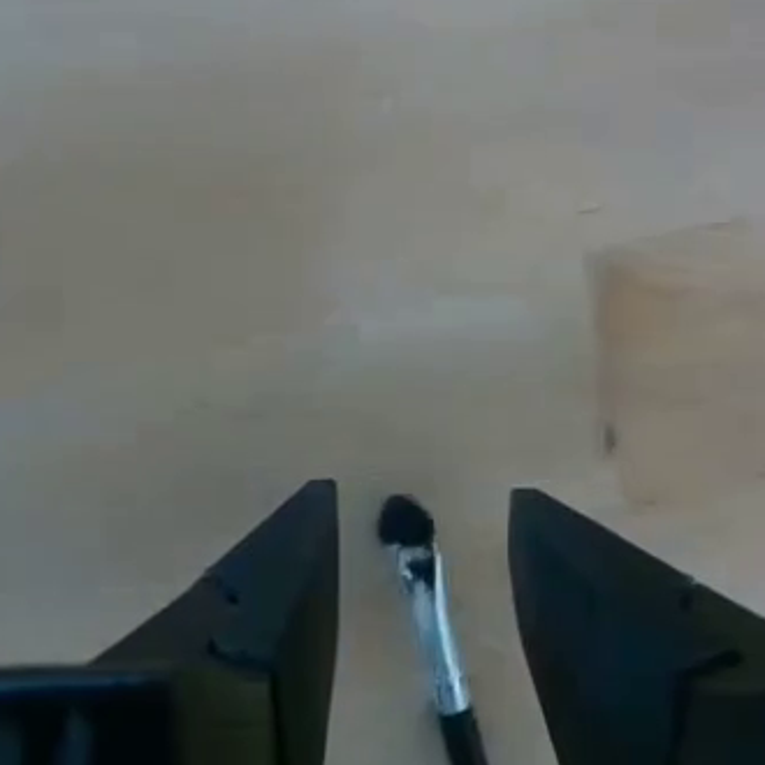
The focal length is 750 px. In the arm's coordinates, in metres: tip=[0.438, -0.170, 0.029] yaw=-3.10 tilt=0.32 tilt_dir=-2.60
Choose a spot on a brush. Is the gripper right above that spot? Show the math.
Brush: at (409, 529)
Where the gripper would land: (400, 484)
Gap right in the image: about 0.002 m
Gap up in the image: about -0.008 m
Image right, in the arm's axes = (cos(yaw), sin(yaw)) = (cos(-3.10), sin(-3.10)) = (-0.999, -0.042)
Image up, in the arm's axes = (-sin(yaw), cos(yaw)) = (0.042, -0.999)
Move = gap right * image right + gap up * image up = 0.002 * (-0.999, -0.042) + (-0.008) * (0.042, -0.999) = (-0.002, 0.008) m
Goal = tip + move = (0.438, -0.170) + (-0.002, 0.008) = (0.436, -0.162) m
Length of the move = sqrt((-0.002)^2 + 0.008^2) = 0.008 m
Lined up (within 0.02 m)? 0.008 < 0.02, so yes
